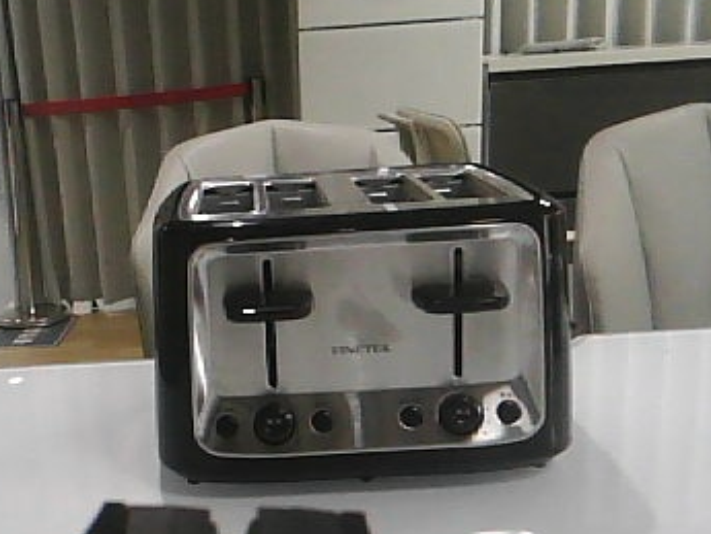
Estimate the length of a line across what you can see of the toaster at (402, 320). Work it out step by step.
Real size: about 25.5 cm
Endpoints: (156, 331), (566, 314)
Size in pixels = sqrt((566 - 156)^2 + (331 - 314)^2) = 410 px
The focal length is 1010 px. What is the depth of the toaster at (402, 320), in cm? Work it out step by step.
Depth = focal length * real size / size in pixels = 1010 * 25.5 / 410 = 62.8 cm
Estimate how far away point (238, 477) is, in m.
0.649
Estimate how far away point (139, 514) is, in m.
0.114
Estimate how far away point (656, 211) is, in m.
1.421
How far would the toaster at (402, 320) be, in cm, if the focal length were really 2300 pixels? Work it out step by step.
Depth = focal length * real size / size in pixels = 2300 * 25.5 / 410 = 143.0 cm
